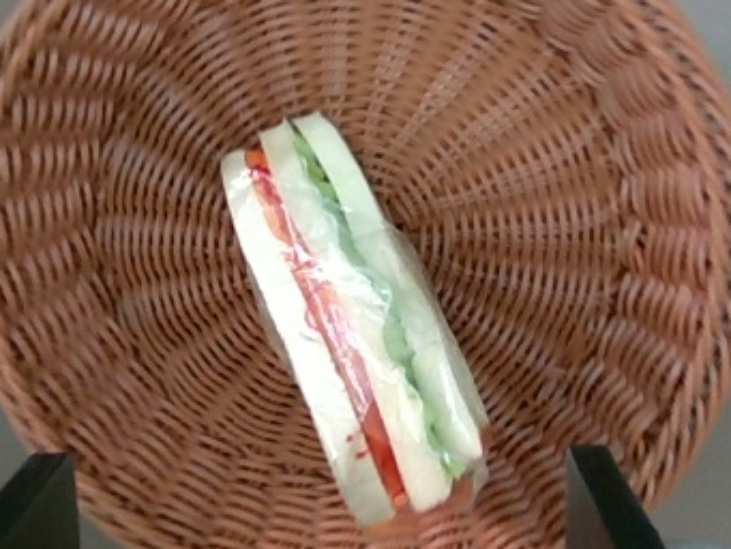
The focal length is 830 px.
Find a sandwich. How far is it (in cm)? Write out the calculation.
Position in the image: (354, 320)
Endpoints: (281, 348), (427, 284)
Apparent size = √((427 - 281)² + (348 - 284)²) = 159 px
Real size ≈ 5.2 cm
Depth = focal length · real size / apparent size = 830 · 5.2 / 159 = 27.1 cm
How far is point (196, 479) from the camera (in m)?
0.348
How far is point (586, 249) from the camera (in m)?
0.336
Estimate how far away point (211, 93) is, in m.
0.339
